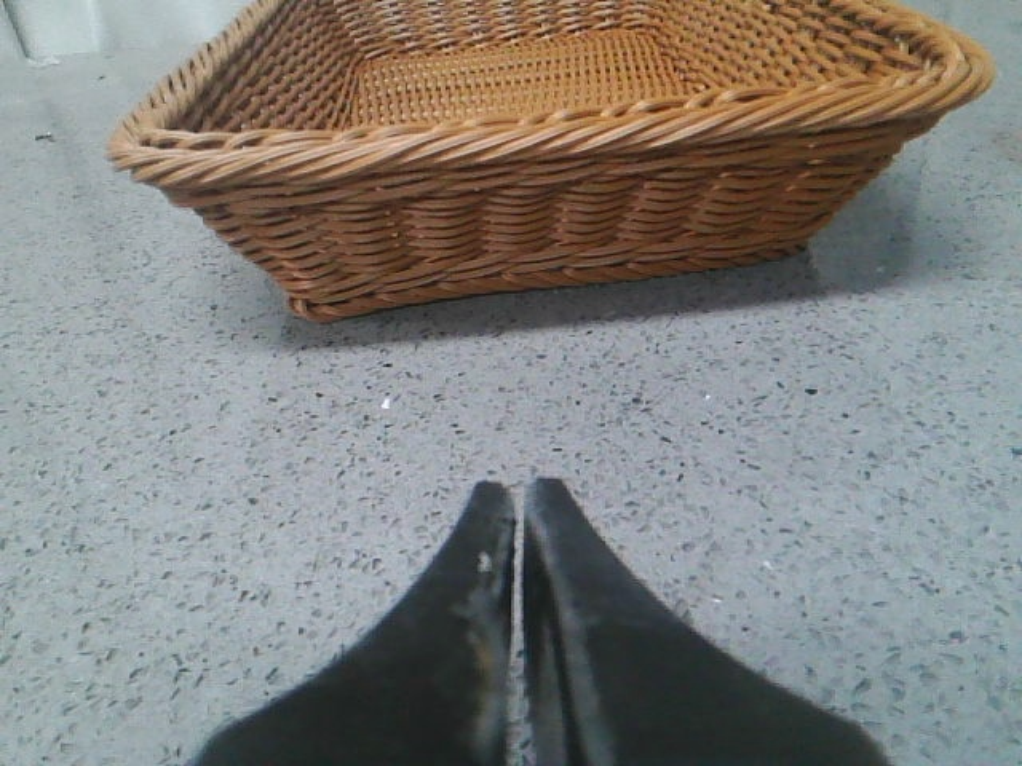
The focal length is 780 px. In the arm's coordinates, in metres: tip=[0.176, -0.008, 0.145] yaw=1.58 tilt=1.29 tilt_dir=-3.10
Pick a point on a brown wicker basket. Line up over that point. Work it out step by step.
Brown wicker basket: pixel (543, 174)
Spot straight below the gripper: (519, 720)
Gap right in the image ≈ 0.009 m
Gap up in the image ≈ 0.121 m
Image right, in the arm's axes = (cos(yaw), sin(yaw)) = (cos(1.58), sin(1.58)) = (-0.009, 1.000)
Image up, in the arm's axes = (-sin(yaw), cos(yaw)) = (-1.000, -0.009)
Move = gap right × image right + gap up × image up = 0.009 × (-0.009, 1.000) + 0.121 × (-1.000, -0.009) = (-0.121, 0.008) m
New position = tip + move = (0.176, -0.008) + (-0.121, 0.008) = (0.055, 0.000) m
Length of the move = √((-0.121)² + 0.008²) = 0.121 m
Lined up already (within 0.02 m)? 0.121 ≥ 0.02, so no
